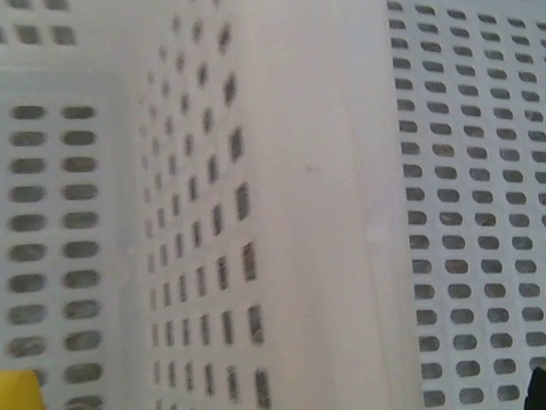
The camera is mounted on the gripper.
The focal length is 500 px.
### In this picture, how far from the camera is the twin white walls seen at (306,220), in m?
0.071 meters

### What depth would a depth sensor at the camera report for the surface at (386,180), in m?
0.077 meters

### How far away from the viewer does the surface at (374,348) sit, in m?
0.068 meters

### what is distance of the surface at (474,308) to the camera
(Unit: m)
0.186 meters

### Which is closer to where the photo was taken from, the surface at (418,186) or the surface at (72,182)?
the surface at (72,182)

